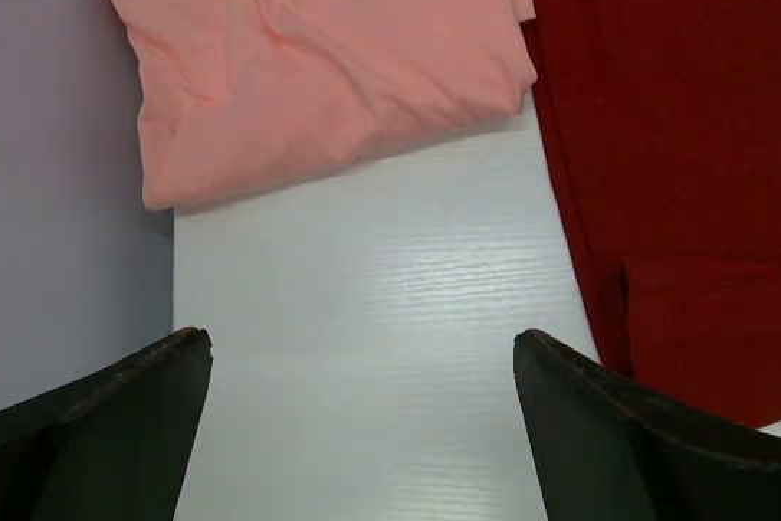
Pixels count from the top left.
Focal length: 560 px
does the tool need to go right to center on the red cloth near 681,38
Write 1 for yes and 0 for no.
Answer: 1
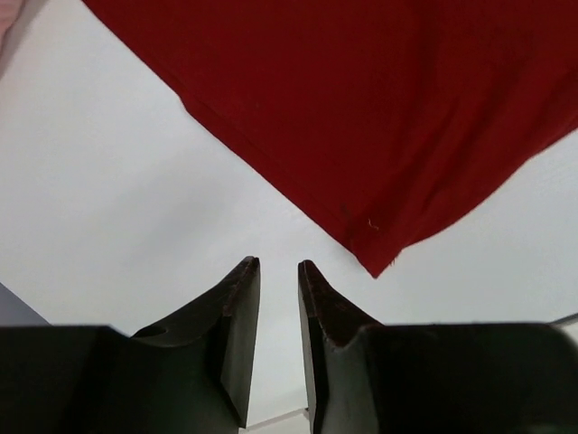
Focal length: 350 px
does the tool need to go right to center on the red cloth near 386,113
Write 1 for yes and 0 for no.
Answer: 1
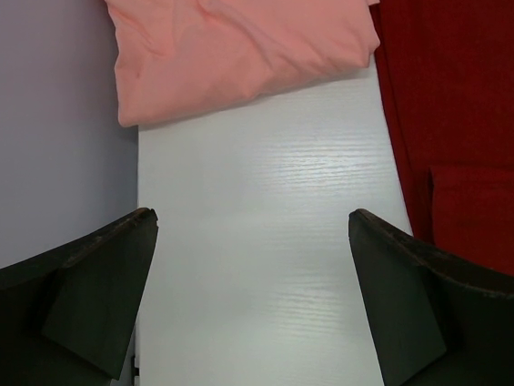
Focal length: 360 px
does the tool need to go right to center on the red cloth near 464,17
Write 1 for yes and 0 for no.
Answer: 1
